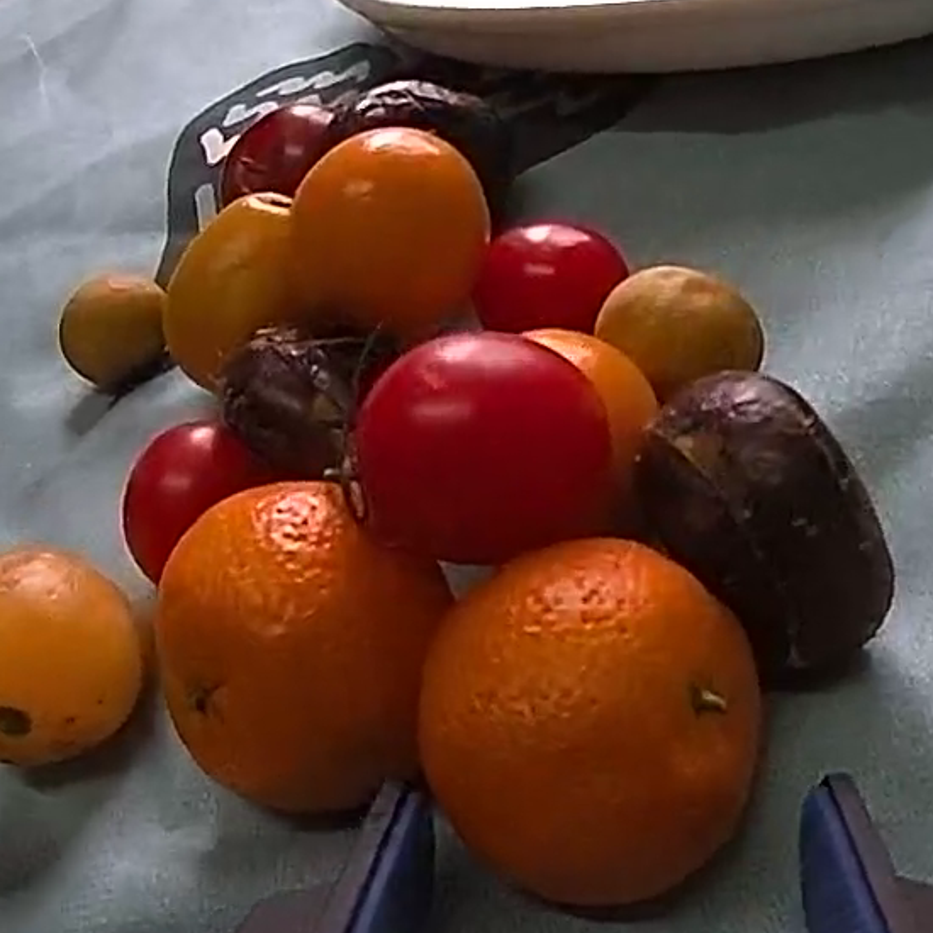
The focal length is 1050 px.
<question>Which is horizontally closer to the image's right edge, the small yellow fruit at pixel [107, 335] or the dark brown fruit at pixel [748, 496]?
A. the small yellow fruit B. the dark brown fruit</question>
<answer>B</answer>
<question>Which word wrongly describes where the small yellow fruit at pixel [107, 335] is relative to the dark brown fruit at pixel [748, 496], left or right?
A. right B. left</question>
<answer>A</answer>
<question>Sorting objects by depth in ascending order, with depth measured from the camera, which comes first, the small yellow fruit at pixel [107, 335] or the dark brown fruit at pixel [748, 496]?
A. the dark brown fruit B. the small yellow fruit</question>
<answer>A</answer>
